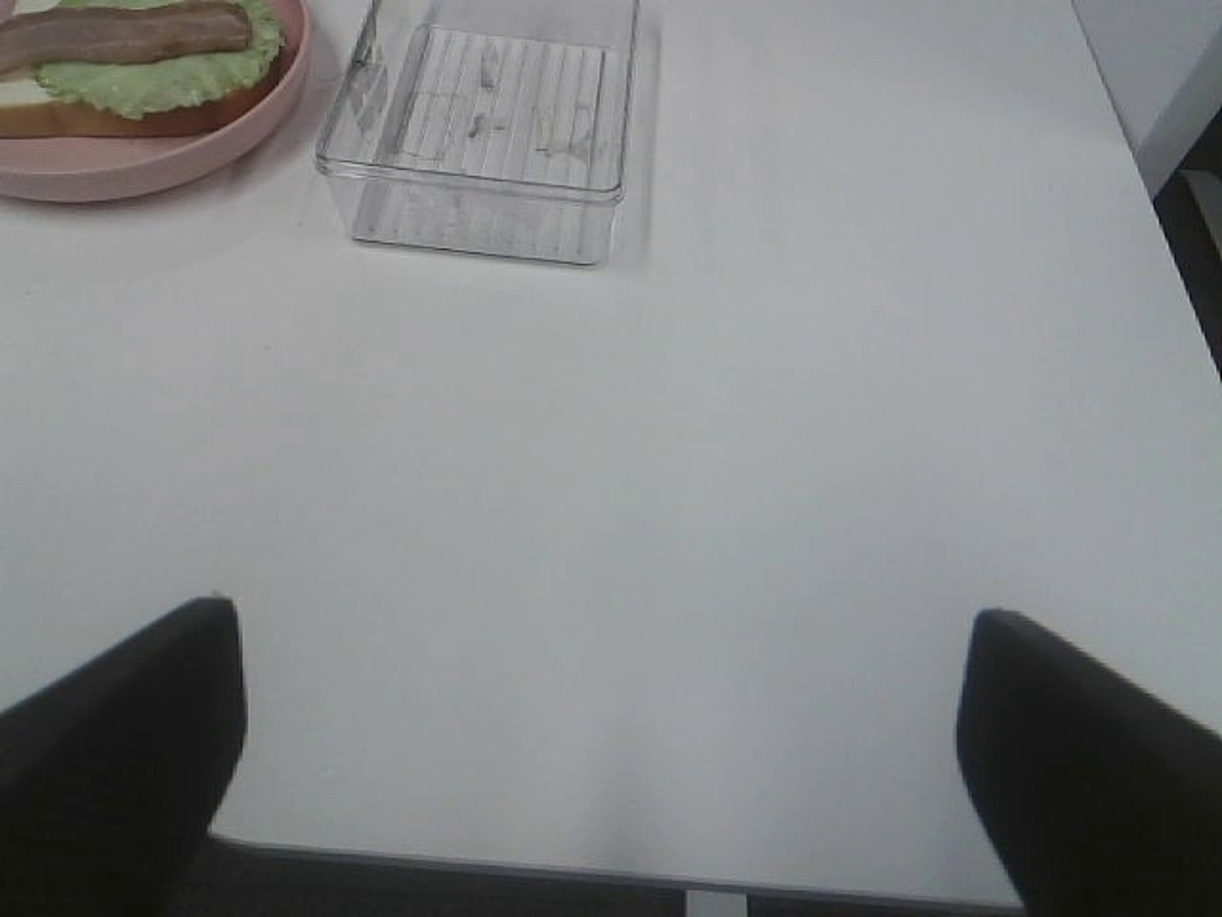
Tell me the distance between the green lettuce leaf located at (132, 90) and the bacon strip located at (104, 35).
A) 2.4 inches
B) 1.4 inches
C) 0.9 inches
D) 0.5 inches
B
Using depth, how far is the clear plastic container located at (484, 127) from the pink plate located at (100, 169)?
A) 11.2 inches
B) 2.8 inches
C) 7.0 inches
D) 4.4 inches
C
